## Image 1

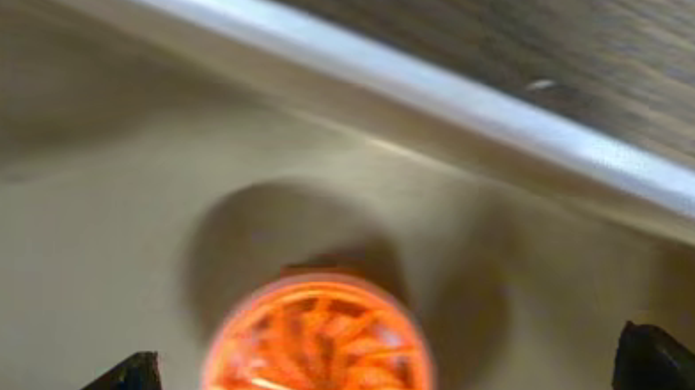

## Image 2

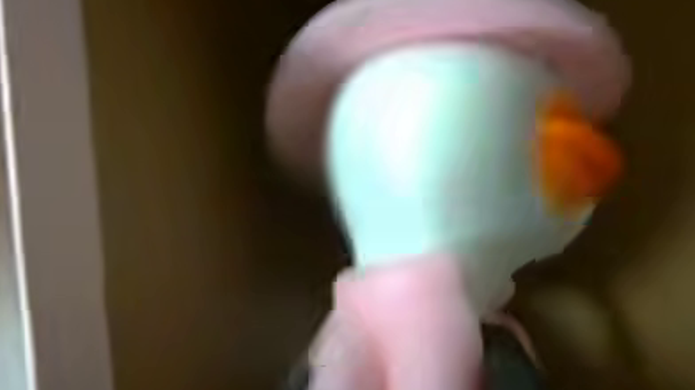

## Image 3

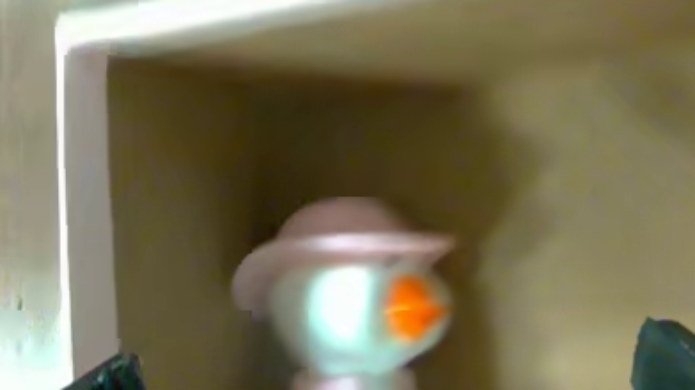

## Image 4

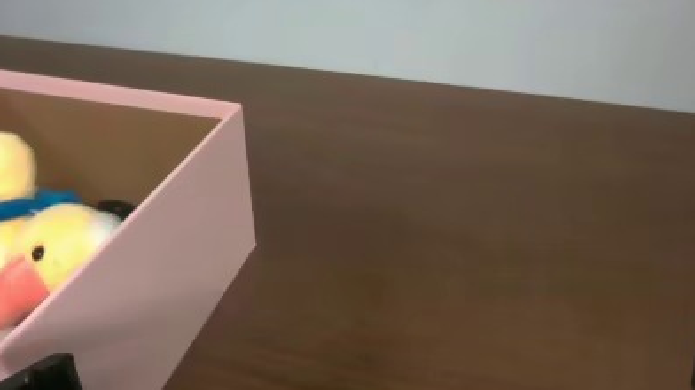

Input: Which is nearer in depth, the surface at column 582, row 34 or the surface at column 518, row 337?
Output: the surface at column 518, row 337
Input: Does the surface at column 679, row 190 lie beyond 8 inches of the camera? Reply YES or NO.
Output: YES
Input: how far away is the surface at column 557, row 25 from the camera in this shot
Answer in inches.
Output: 22.0 inches
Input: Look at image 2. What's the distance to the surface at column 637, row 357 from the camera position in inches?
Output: 5.7 inches
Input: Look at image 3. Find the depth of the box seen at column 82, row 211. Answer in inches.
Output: 5.0 inches
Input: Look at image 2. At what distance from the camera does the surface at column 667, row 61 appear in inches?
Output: 5.4 inches
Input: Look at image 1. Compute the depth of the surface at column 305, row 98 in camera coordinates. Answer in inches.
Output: 6.0 inches
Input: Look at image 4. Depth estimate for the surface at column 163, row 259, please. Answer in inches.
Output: 10.7 inches
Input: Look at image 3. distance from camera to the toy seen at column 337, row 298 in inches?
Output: 6.3 inches
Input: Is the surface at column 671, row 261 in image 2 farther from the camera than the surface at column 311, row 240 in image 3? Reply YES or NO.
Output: NO
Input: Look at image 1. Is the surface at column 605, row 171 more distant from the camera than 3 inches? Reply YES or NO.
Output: YES
